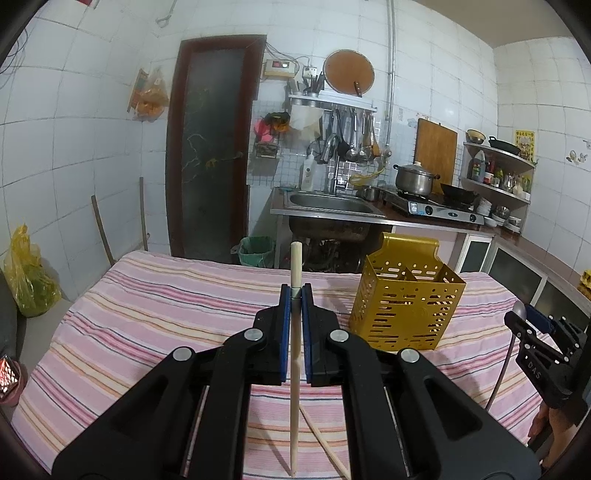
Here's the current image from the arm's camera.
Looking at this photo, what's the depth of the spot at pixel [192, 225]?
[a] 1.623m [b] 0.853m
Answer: a
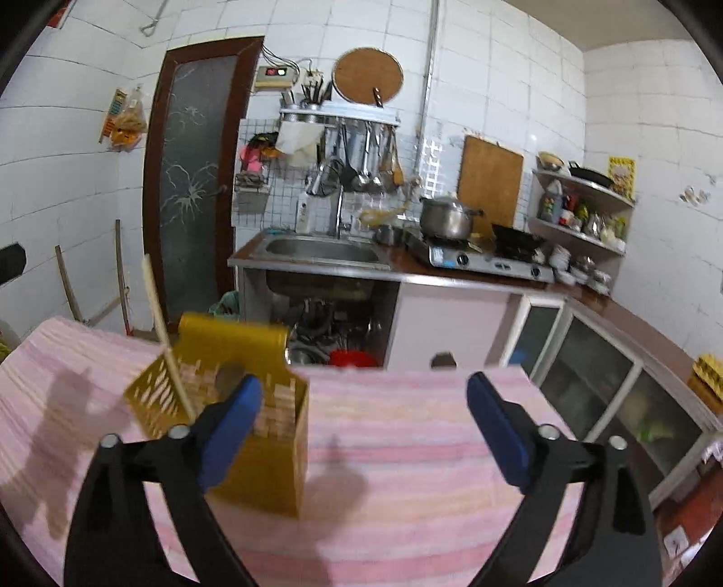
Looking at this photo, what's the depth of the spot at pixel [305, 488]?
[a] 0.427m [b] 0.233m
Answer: b
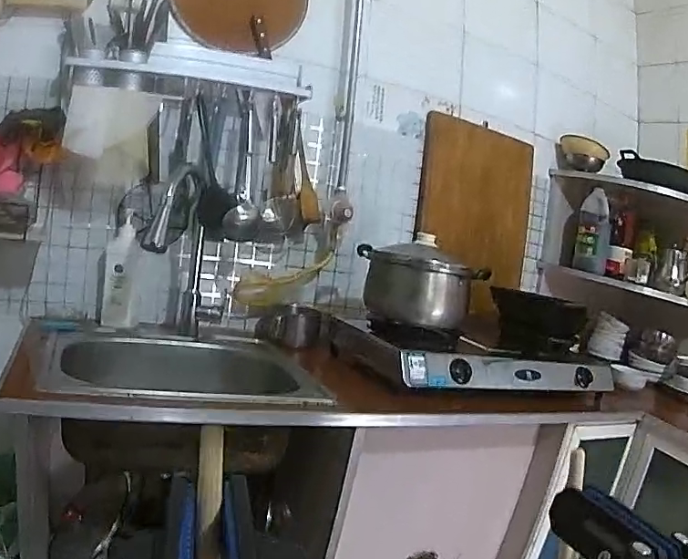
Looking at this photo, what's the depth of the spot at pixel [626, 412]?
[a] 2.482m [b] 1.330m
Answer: b
